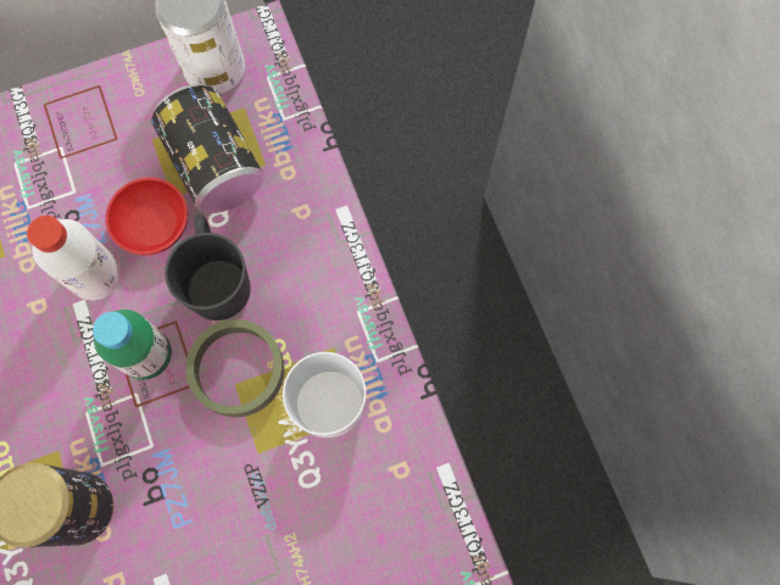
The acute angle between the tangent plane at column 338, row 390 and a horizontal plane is 0°.
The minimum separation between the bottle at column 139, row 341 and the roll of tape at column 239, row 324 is 2.2 cm.
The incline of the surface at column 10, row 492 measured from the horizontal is 0°.
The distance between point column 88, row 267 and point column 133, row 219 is 10.1 cm.
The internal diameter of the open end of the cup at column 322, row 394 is 7.1 cm.
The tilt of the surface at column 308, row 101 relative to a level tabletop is 0°.
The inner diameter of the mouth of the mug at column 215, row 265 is 6.9 cm.
